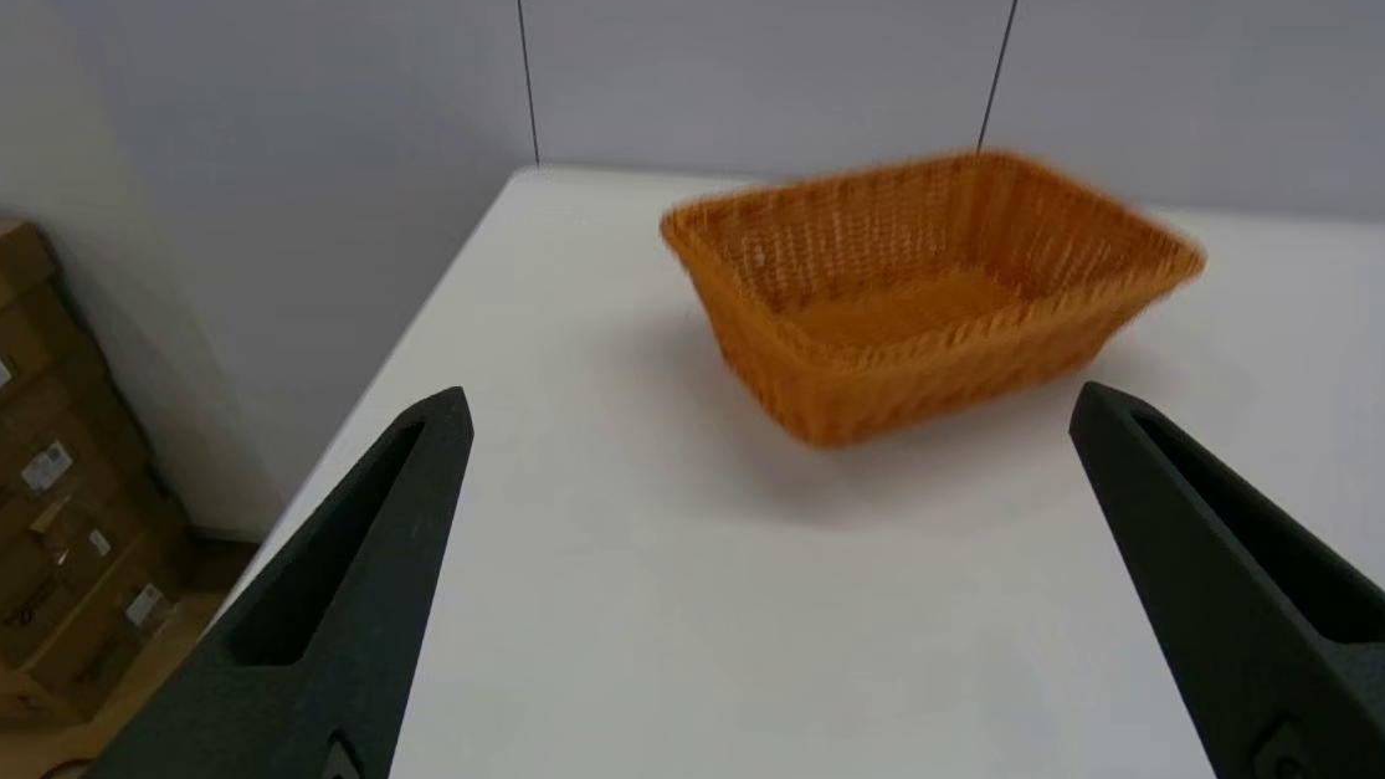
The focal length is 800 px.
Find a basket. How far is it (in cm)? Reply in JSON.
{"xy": [932, 292], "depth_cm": 60.1}
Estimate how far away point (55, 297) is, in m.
0.89
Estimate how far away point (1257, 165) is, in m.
0.72
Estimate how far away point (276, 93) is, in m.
0.71
